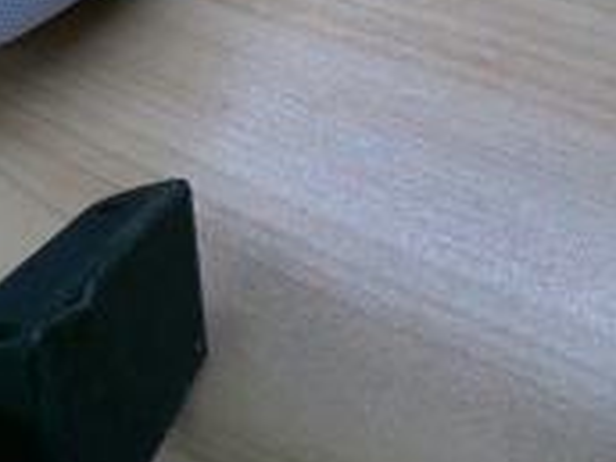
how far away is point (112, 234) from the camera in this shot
roughly 0.08 meters
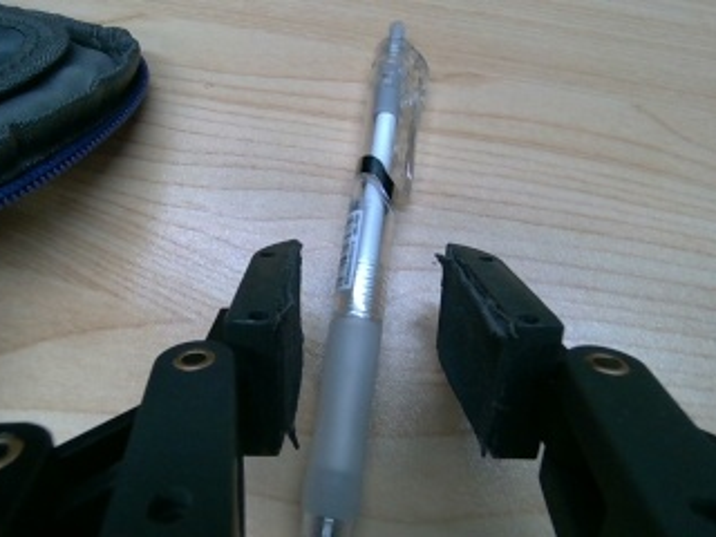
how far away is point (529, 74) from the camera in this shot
roughly 0.15 meters
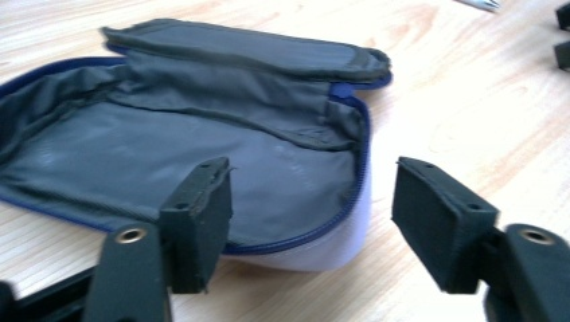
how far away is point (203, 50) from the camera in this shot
roughly 0.20 meters
